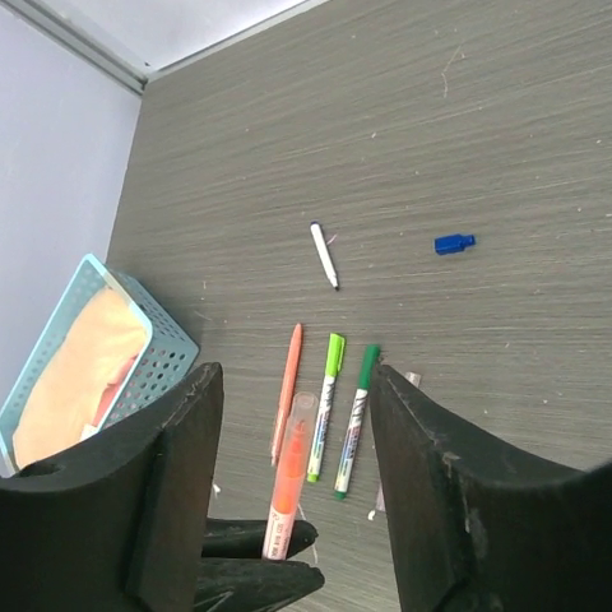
**Direction check: does moving the orange pen seen at x=293, y=464 to the blue cap seen at x=454, y=242 mean going left or right in the image?
A) right
B) left**
A) right

**When the orange pen seen at x=293, y=464 is moved over to the blue cap seen at x=454, y=242, does it end up farther from the camera or closer to it?
A) closer
B) farther**
B) farther

**Given that the light-green pen seen at x=335, y=341 won't move, must the blue cap seen at x=454, y=242 go left or right to reach it?
A) left
B) right**
A) left

**The light-green pen seen at x=335, y=341 stays put while the orange pen seen at x=293, y=464 is moved to it. Is that move closer to the camera or farther from the camera?
A) farther
B) closer**
A) farther

**To get to the light-green pen seen at x=335, y=341, what vertical direction in the photo does the orange pen seen at x=293, y=464 need to move in?
A) up
B) down**
A) up

